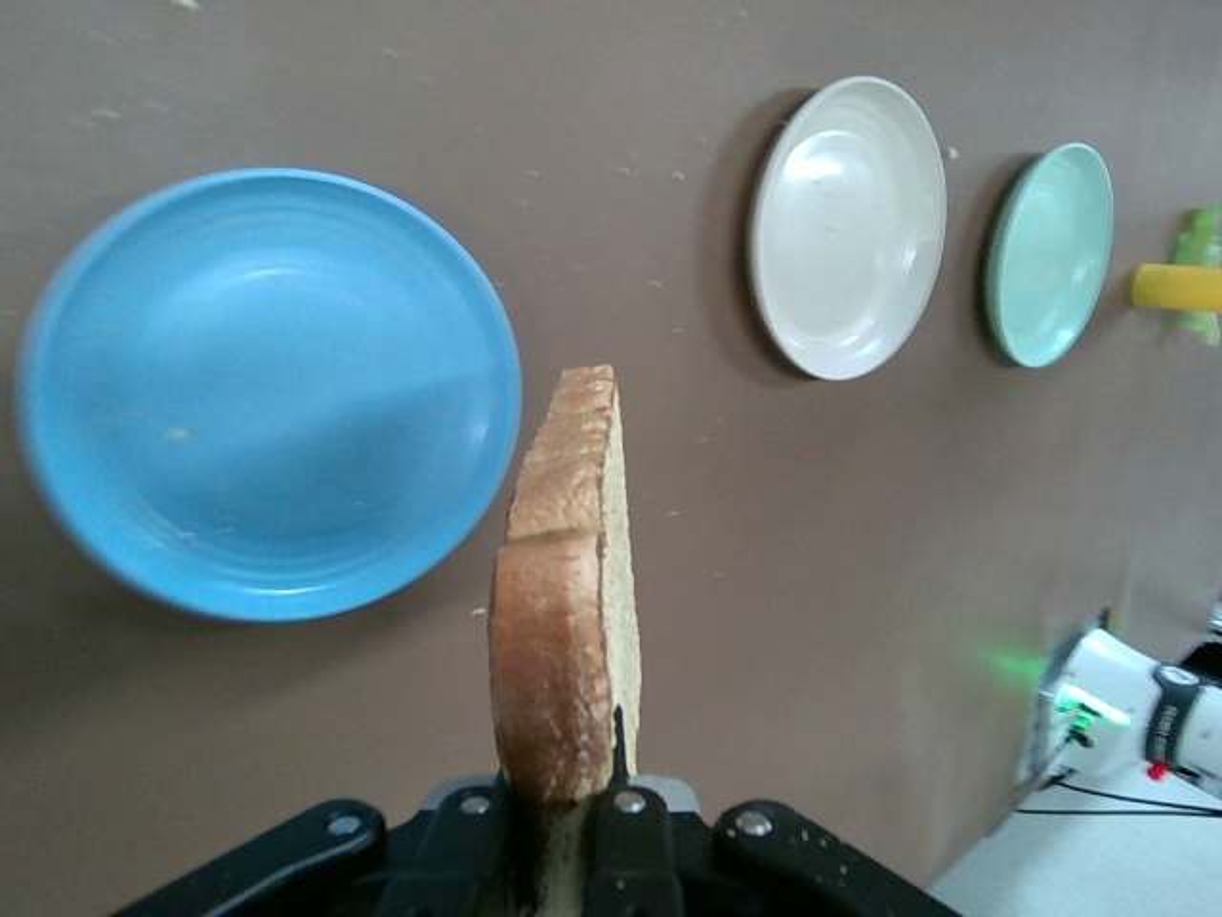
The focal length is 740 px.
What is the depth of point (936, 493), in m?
0.71
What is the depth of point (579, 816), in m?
0.12
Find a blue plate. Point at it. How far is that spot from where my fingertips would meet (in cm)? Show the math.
Where the fingertips would meet: pixel (570, 746), depth: about 16.4 cm
Blue plate: pixel (270, 386), depth: about 33.0 cm
Forward = object depth - fingertip depth = 33.0 - 16.4 = 16.6 cm
Right of the fingertips: about -14.5 cm
Down from the fingertips: about -9.8 cm
Distance = sqrt(forward^2 + right^2 + down^2) = sqrt(16.6^2 + (-14.5)^2 + (-9.8)^2) = 24.1 cm
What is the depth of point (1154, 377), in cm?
97.5
